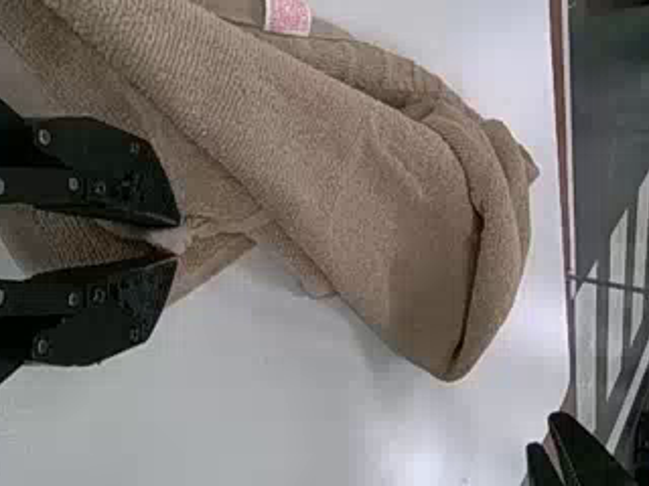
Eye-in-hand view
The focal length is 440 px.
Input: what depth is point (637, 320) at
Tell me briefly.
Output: Along the camera's viewing axis, point (637, 320) is 215.7 inches out.
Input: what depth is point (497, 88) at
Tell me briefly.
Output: Along the camera's viewing axis, point (497, 88) is 16.0 inches out.
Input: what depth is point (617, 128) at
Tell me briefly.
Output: Along the camera's viewing axis, point (617, 128) is 141.7 inches out.
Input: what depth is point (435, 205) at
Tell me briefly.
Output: Along the camera's viewing axis, point (435, 205) is 10.6 inches out.
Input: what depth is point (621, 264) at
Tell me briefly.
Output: Along the camera's viewing axis, point (621, 264) is 171.8 inches out.
